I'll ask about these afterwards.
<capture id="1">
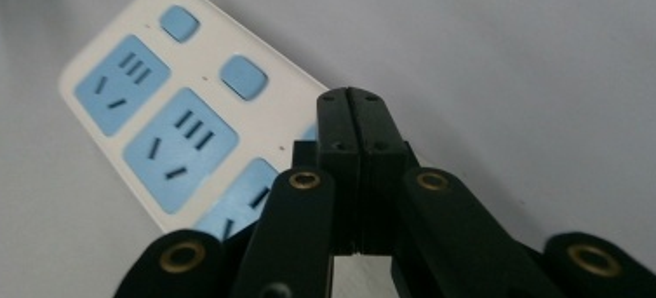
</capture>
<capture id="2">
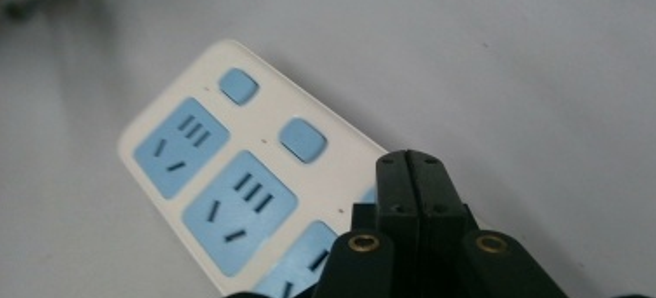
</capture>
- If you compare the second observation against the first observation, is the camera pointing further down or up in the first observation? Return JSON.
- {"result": "down"}
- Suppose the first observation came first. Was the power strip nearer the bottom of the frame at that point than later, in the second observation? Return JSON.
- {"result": "no"}
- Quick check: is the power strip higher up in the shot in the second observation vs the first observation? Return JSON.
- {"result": "no"}
